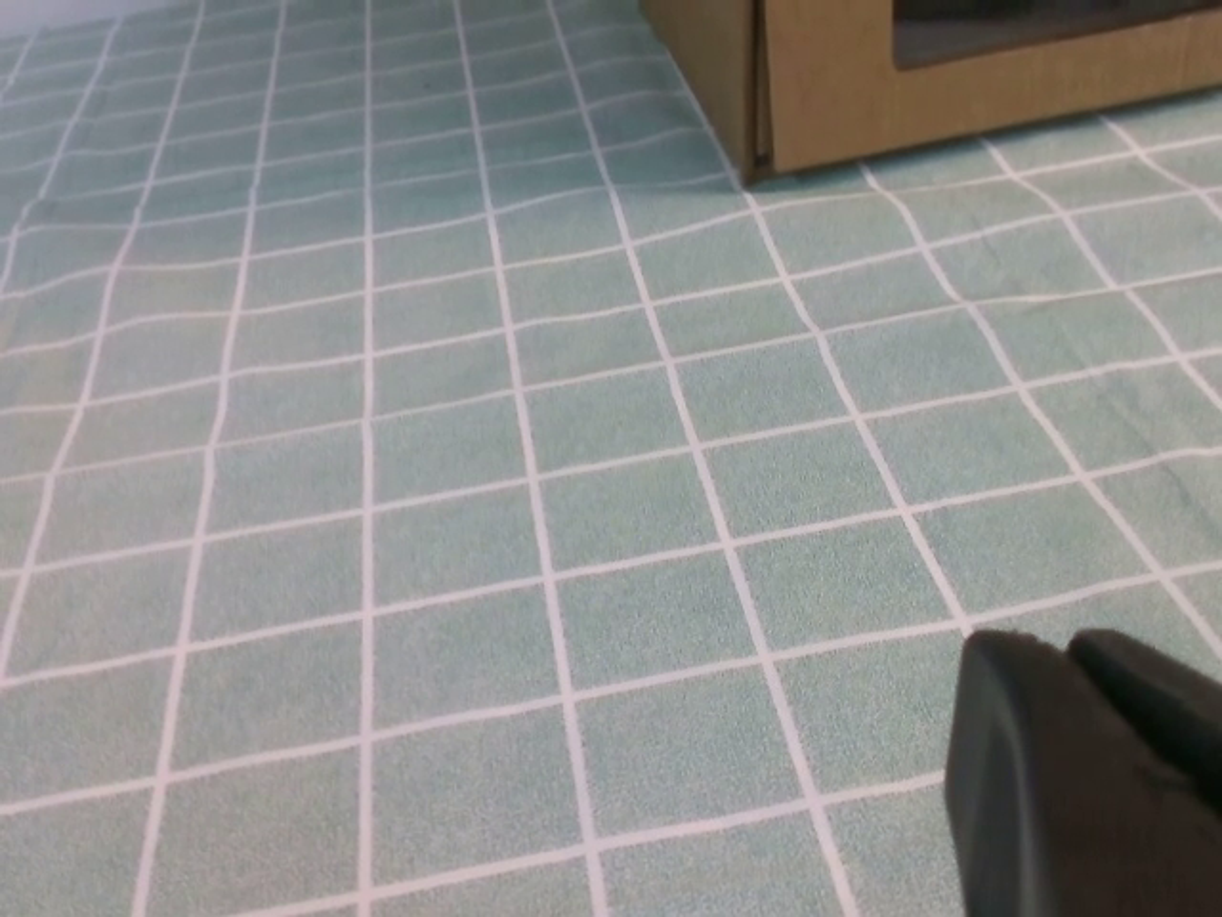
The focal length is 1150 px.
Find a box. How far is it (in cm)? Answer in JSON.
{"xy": [799, 85], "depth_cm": 40.5}
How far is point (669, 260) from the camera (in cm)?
40.6
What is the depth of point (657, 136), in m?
0.48
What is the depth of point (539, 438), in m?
0.34
